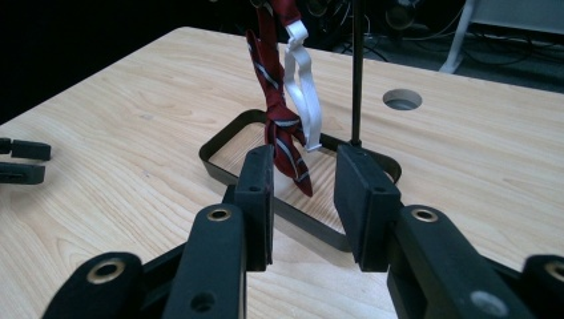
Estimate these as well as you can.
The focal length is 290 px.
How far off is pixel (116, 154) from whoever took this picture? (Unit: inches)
15.2 inches
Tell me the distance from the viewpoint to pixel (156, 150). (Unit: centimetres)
38.0 centimetres
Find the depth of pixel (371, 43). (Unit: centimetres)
181.8 centimetres
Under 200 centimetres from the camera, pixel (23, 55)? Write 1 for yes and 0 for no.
1
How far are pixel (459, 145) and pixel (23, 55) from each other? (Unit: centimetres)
103.7 centimetres
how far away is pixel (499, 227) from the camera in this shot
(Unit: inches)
9.7 inches
